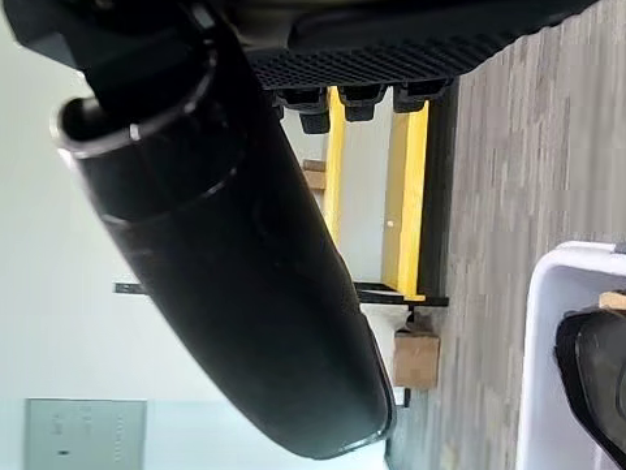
the surface at [206, 290] camera distance: 6.8cm.
sensor-to-surface at [568, 262] distance: 38.7cm.
lens-to-surface at [297, 406] distance: 8.3cm.
camera-to-surface at [318, 365] distance: 7.9cm.
spatial distance the surface at [536, 444] to the surface at [250, 361]: 45.9cm.
nearest to cam (the surface at [536, 444]|the surface at [250, 361]): The surface at [250, 361].
the surface at [277, 435] distance to camera: 9.2cm.
